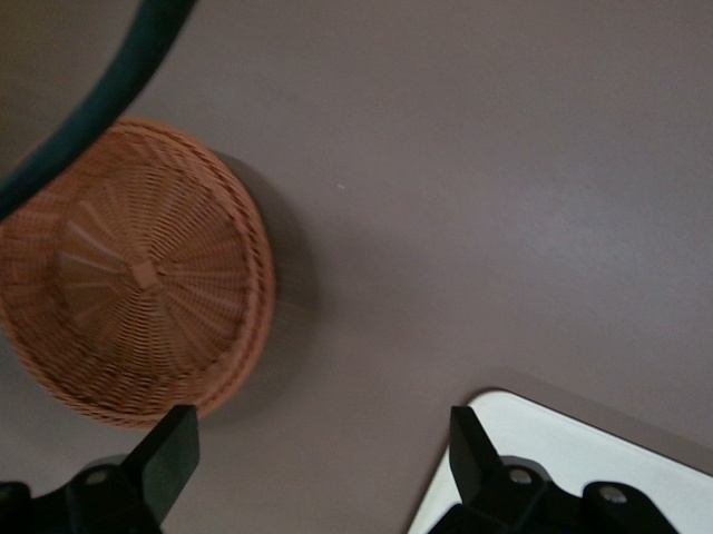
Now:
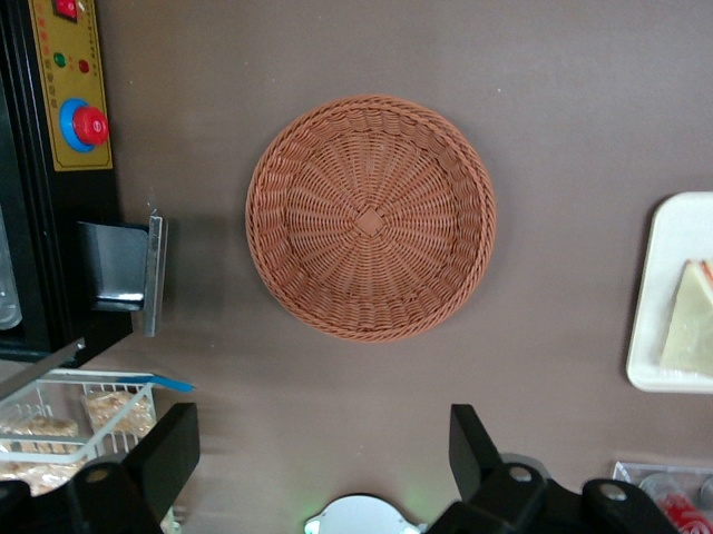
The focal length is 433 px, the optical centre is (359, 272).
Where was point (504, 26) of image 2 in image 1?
[366, 117]
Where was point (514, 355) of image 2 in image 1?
[268, 502]
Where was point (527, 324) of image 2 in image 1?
[294, 471]
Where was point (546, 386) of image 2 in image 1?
out of view
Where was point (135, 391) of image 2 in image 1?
out of view
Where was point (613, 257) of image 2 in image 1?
[413, 433]
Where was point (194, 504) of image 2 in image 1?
out of view
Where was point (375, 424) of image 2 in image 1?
hidden
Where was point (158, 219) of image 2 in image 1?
out of view
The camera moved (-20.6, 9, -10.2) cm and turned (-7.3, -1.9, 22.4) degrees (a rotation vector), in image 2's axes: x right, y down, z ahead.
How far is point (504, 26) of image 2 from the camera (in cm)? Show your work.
Match in image 1: (366, 117)
Lens distortion: small
Without the rotation = (366, 117) rotated by (7.3, 1.9, -22.4) degrees = (307, 60)
Disparity in x = 307 - 504 = -197 px
Pixels from centre = 307 - 359 = -52 px
Depth = (focal length * move right - pixels from centre * move ahead) / disparity = (433 * (-20.6) - (-52) * (-10.2)) / (-197) = (-8919.8 - 530.4) / (-197) = -9450.2 / (-197) = 48.0 cm
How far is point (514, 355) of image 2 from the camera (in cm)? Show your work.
Match in image 1: (268, 502)
Lens distortion: small
Without the rotation = (268, 502) rotated by (7.3, 1.9, -22.4) degrees = (366, 449)
Disparity in x = 366 - 514 = -148 px
Pixels from centre = 366 - 359 = 7 px
Depth = (focal length * move right - pixels from centre * move ahead) / disparity = (433 * (-20.6) - 7 * (-10.2)) / (-148) = (-8919.8 - (-71.4)) / (-148) = -8848.4 / (-148) = 59.8 cm
